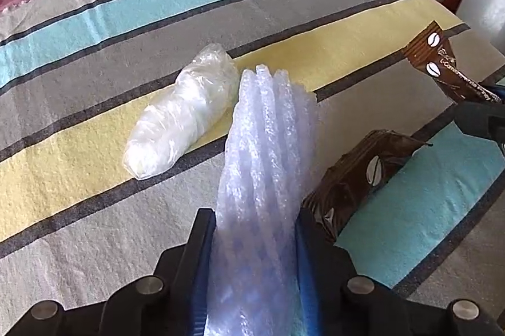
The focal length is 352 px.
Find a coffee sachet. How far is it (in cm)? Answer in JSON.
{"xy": [351, 179], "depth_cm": 14.2}
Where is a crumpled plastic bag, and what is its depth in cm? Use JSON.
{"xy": [179, 116], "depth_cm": 15.1}
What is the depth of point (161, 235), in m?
0.14
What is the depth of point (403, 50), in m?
0.22
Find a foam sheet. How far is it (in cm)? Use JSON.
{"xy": [261, 208], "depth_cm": 10.0}
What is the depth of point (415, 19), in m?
0.25
